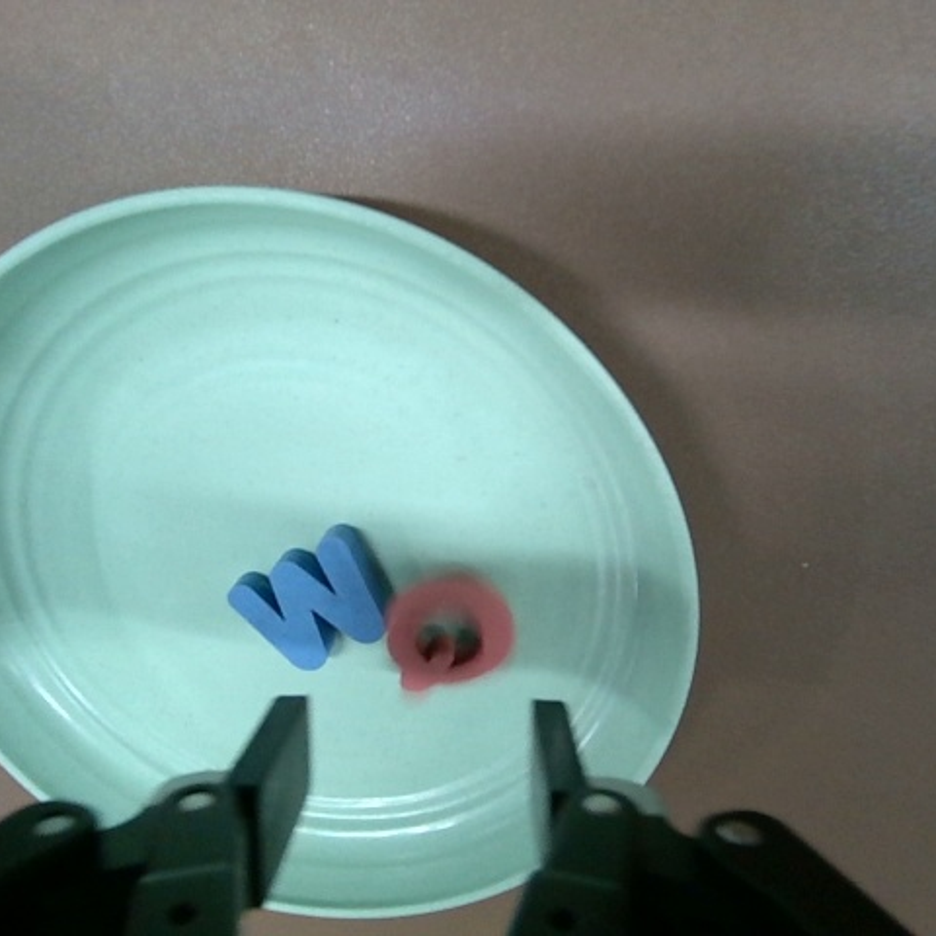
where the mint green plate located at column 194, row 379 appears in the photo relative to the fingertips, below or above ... above
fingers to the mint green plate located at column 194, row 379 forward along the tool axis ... 27 mm
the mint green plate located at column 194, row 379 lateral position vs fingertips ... left by 56 mm
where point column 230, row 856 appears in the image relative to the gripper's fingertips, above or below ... below
